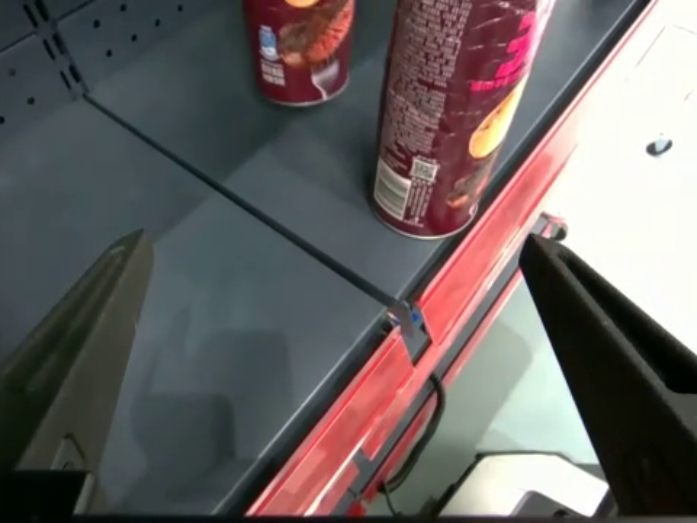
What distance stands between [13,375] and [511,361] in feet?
3.968

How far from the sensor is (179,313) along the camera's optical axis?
0.848ft

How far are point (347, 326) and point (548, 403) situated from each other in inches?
39.91

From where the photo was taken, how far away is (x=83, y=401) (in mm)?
83

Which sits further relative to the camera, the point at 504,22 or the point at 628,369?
the point at 504,22

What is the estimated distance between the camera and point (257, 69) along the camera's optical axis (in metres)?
0.325

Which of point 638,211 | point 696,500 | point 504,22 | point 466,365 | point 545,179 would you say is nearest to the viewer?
point 696,500

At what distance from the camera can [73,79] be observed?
0.340 meters

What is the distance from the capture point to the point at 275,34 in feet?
0.964

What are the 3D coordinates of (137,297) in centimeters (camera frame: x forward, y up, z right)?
(11.2, -0.9, -5.1)

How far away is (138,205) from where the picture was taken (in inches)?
11.69

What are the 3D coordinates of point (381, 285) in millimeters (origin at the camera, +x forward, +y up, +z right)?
(273, -14, 18)

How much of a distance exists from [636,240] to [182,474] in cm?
143.0

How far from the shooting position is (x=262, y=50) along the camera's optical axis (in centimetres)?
30.8

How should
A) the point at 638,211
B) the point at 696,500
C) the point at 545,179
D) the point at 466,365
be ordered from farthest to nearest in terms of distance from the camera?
1. the point at 638,211
2. the point at 466,365
3. the point at 545,179
4. the point at 696,500

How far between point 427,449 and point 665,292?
738mm

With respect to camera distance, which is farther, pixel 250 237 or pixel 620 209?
pixel 620 209

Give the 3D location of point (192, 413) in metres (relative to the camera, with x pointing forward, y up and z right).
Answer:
(0.229, -0.075, -0.077)

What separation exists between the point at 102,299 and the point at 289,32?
0.805 feet

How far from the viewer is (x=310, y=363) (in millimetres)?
246

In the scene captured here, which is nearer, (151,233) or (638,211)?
(151,233)

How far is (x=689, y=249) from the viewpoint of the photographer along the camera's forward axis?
1.326m

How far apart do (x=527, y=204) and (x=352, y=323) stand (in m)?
0.166
